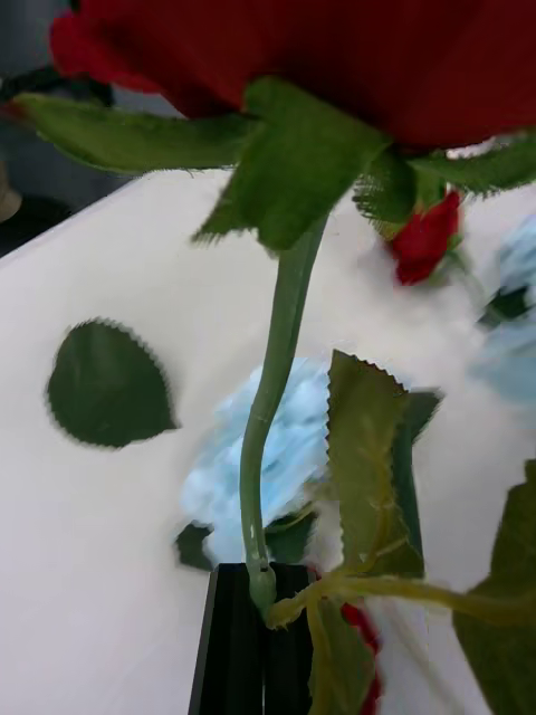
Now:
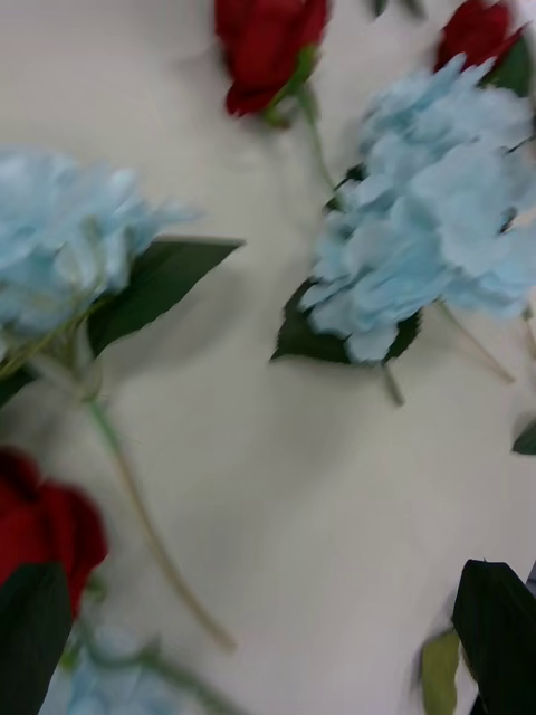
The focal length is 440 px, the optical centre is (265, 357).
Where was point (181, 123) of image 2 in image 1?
[367, 303]
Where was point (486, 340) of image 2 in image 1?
out of view
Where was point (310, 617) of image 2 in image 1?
out of view
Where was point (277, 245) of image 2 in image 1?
[457, 376]
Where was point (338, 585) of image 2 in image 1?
out of view
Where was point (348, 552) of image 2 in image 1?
out of view
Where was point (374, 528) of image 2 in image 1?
out of view
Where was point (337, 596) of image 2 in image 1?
out of view
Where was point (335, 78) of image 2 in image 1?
[475, 229]
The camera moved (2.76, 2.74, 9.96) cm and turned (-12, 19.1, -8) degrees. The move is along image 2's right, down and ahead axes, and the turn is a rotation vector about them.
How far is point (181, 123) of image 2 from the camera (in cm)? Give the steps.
Match in image 1: (367, 303)
Lens distortion: small
Corrected for the turn = (367, 303) rotated by (12, -19.1, 8) degrees = (233, 213)
Disparity in y = 213 - 123 = 90 px
Pixels from centre = 213 - 357 = -144 px
Depth = (focal length · move down - pixels from centre · move ahead) / disparity = (440 · 2.74 - (-144) · 9.96) / 90 = (1205.6 - (-1434.24)) / 90 = 2639.84 / 90 = 29.3 cm
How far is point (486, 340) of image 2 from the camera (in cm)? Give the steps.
Match in image 1: out of view, so can't triangulate
Depth by eye ≈ 43.1 cm
